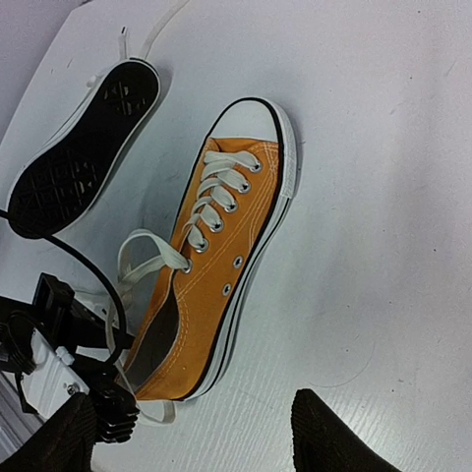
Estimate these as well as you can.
> how much further does the gripper need to advance to be level with the shoe @ <61, 182>
Options: 11 inches | 7 inches
11 inches
> how much left or right till im lined up with the shoe @ <61, 182>
Options: right 6 inches | left 6 inches
left 6 inches
